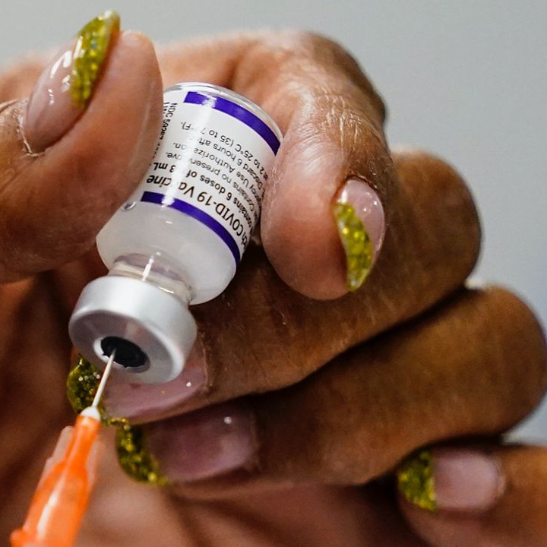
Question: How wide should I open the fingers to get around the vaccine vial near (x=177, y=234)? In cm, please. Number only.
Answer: 1.5

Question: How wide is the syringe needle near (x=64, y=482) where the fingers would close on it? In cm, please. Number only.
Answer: 0.5

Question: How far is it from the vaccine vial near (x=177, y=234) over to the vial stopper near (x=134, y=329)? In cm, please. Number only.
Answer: 1.2

